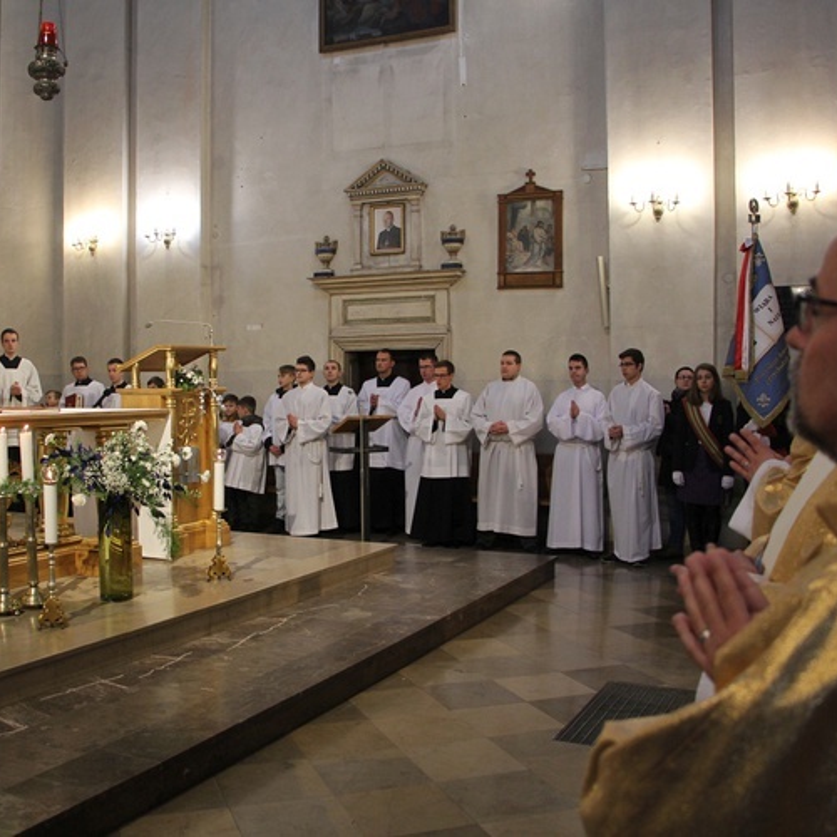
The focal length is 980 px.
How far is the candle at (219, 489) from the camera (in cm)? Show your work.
Edge pixels: (219, 460), (218, 512)
Physical size ≈ 35.9 cm
Apparent size = √((219 − 218)² + (512 − 460)²) = 52 px
Depth = focal length × physical size ÷ apparent size = 980 × 35.9 ÷ 52 = 676.6 cm
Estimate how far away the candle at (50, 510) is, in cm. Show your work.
Edge pixels: (50, 483), (51, 546)
Physical size ≈ 33.5 cm
Apparent size = √((51 − 50)² + (546 − 483)²) = 63 px
Depth = focal length × physical size ÷ apparent size = 980 × 33.5 ÷ 63 = 521.1 cm
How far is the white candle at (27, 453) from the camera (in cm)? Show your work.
Edge pixels: (26, 425), (27, 481)
Physical size ≈ 32.2 cm
Apparent size = √((27 − 26)² + (481 − 425)²) = 56 px
Depth = focal length × physical size ÷ apparent size = 980 × 32.2 ÷ 56 = 563.5 cm
